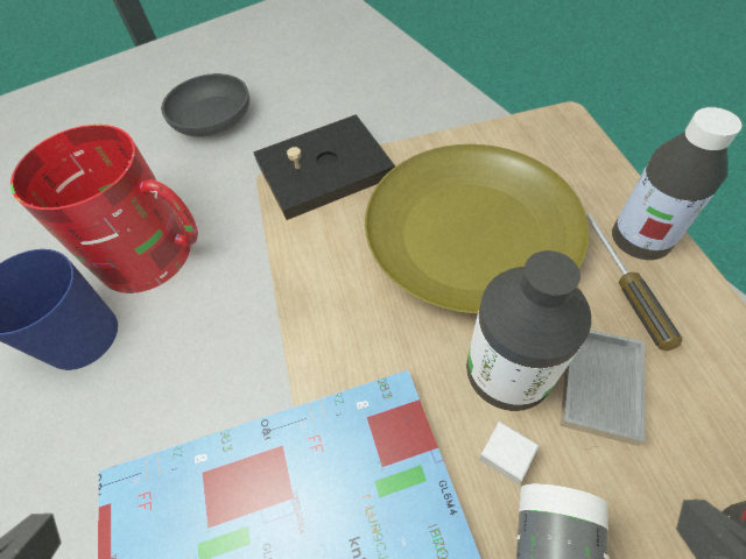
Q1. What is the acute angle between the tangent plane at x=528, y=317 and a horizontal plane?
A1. about 53°

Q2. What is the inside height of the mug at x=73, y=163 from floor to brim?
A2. about 11.6 centimeters

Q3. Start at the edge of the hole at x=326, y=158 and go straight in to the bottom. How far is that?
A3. about 0.4 centimeters

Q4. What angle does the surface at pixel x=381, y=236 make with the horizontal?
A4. about 31°

